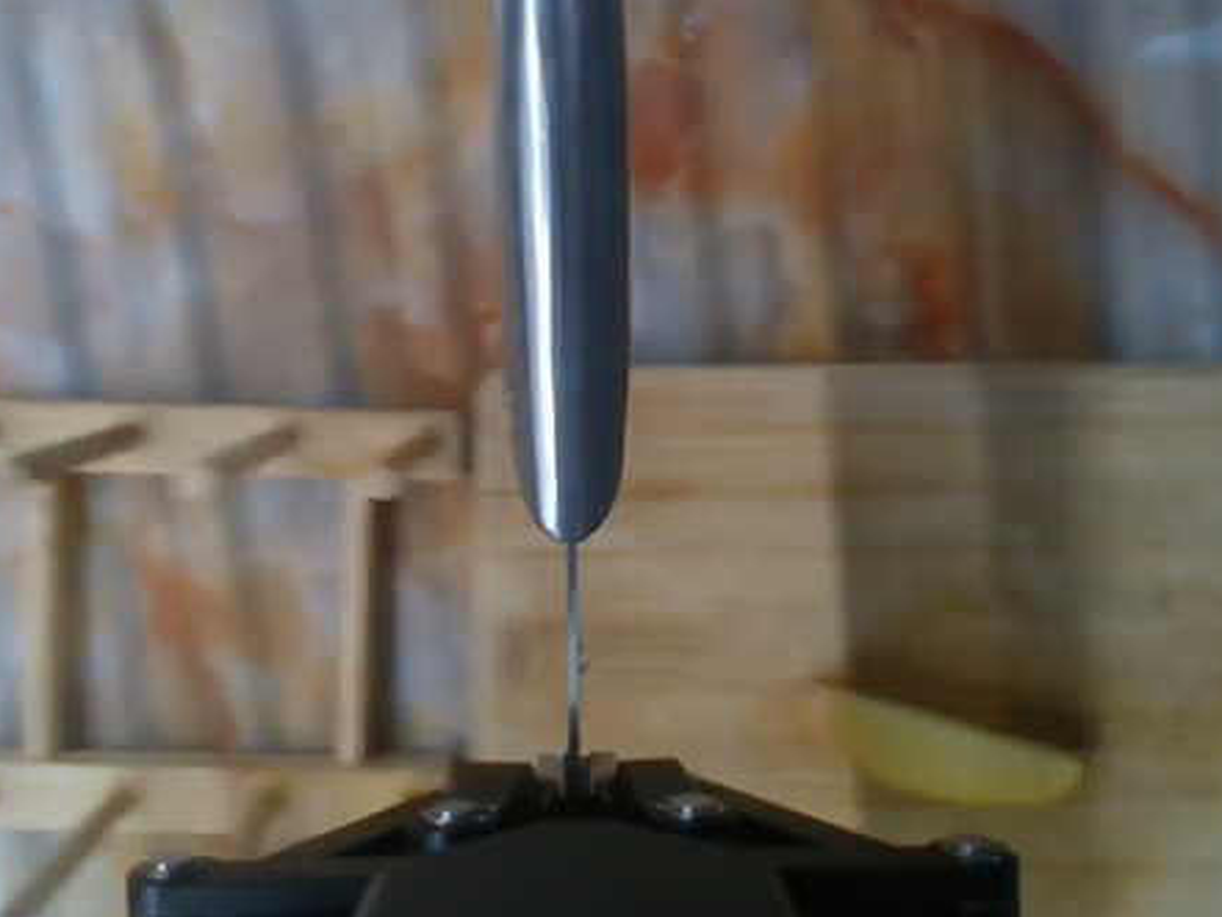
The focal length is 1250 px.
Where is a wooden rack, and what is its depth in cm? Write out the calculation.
Location: (51, 788)
Endpoints: (131, 405), (131, 829)
Apparent span = 829 - 405 = 424 px
True span: about 12.7 cm
Depth = focal length * true span / apparent span = 1250 * 12.7 / 424 = 37.4 cm
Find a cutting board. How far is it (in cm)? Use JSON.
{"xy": [1129, 561], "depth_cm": 36.5}
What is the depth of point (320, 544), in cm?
37.4
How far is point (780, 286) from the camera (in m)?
0.37
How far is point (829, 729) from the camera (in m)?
0.37
